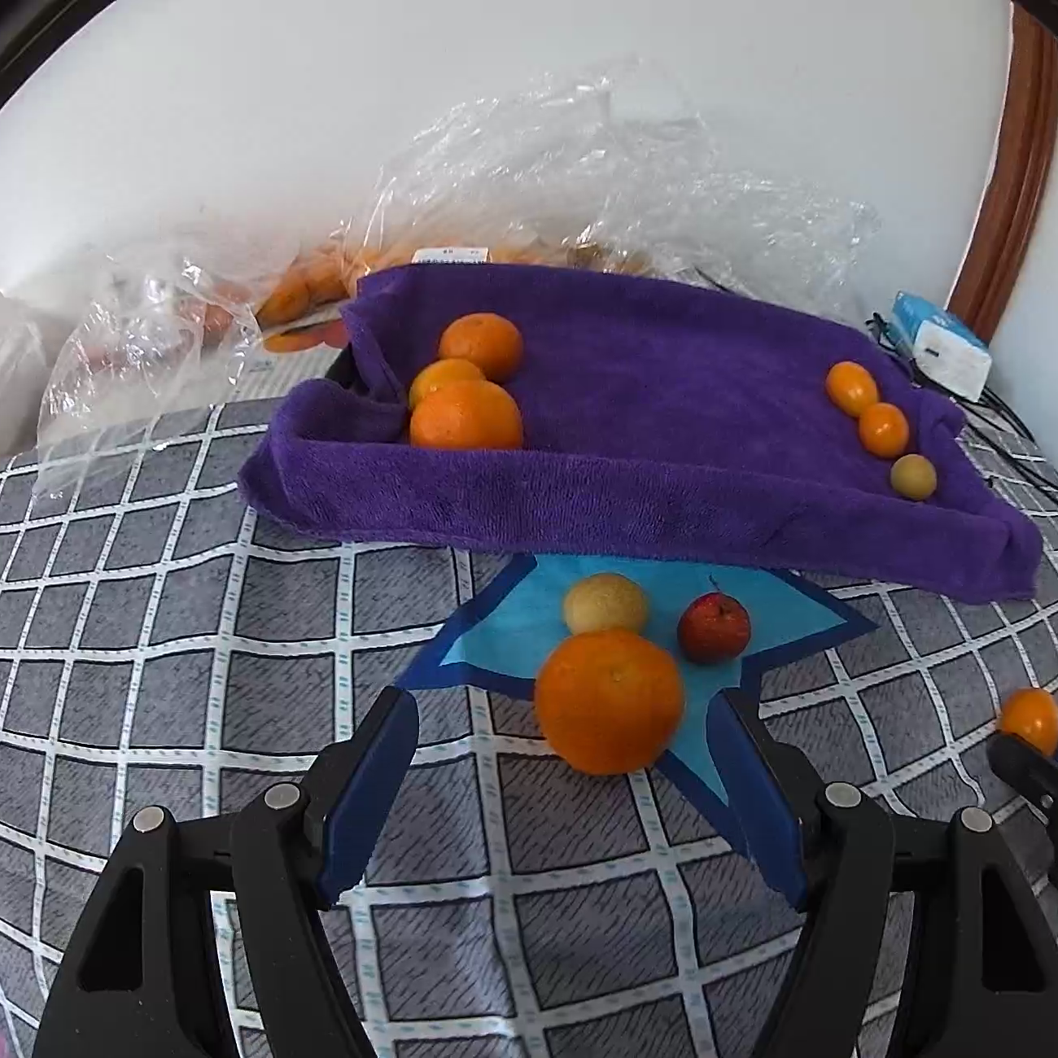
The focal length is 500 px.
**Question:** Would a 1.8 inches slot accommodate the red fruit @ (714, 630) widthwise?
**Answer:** Yes.

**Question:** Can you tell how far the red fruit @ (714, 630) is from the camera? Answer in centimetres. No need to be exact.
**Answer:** Looks like 15 centimetres.

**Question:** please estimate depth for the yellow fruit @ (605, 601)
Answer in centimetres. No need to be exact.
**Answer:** It's about 15 centimetres away.

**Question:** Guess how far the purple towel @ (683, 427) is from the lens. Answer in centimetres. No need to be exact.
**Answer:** I'd say 23 centimetres.

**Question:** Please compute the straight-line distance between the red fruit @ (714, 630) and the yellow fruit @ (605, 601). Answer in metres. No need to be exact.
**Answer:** I'd say 0.04 metres.

